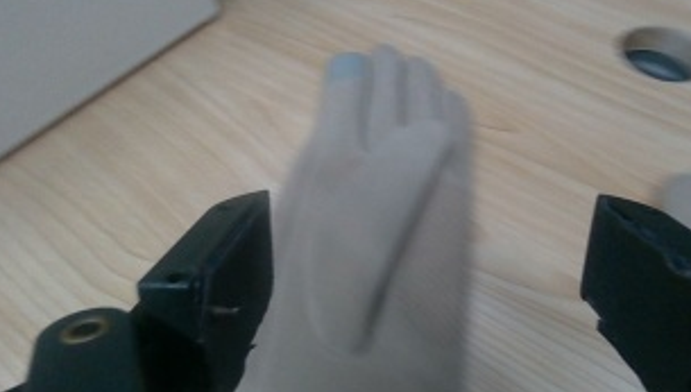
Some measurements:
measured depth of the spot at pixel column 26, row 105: 252 mm.
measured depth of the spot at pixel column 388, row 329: 187 mm.
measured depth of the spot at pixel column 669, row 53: 269 mm.
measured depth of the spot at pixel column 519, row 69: 268 mm.
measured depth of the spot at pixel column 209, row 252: 76 mm.
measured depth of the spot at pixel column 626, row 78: 258 mm.
